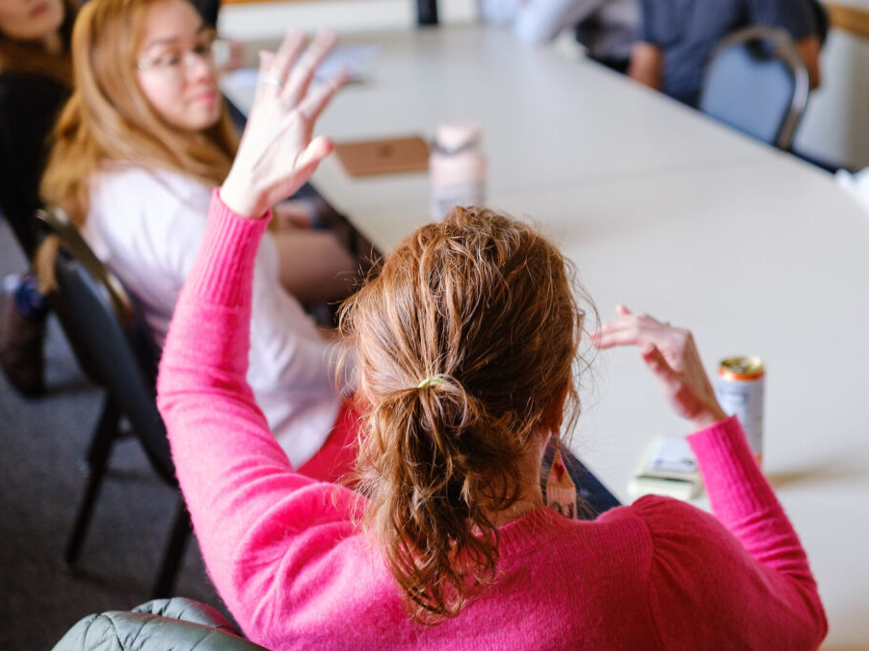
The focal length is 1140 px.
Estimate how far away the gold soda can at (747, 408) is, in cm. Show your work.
Opposite edges: (757, 357), (757, 463)
True span ≈ 11.1 cm
Span in pixels = 463 - 357 = 106 px
Depth = focal length · true span / span in pixels = 1140 · 11.1 / 106 = 119.4 cm
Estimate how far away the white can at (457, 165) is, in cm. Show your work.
Opposite edges: (441, 125), (447, 213)
True span ≈ 14.8 cm
Span in pixels = √((447 - 441)² + (213 - 125)²) = 88 px
Depth = focal length · true span / span in pixels = 1140 · 14.8 / 88 = 191.7 cm
